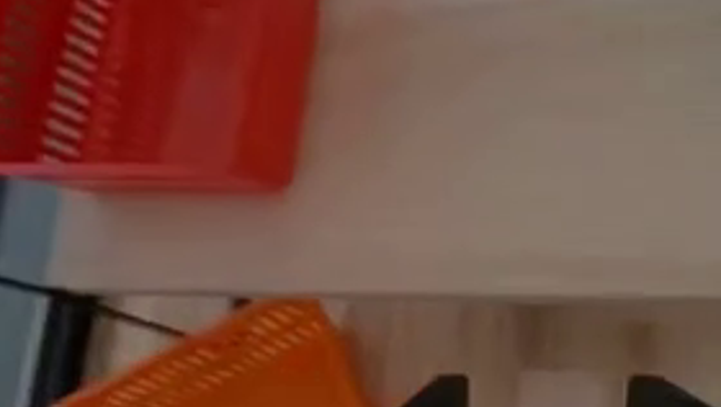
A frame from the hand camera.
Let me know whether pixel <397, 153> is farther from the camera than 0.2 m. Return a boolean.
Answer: true
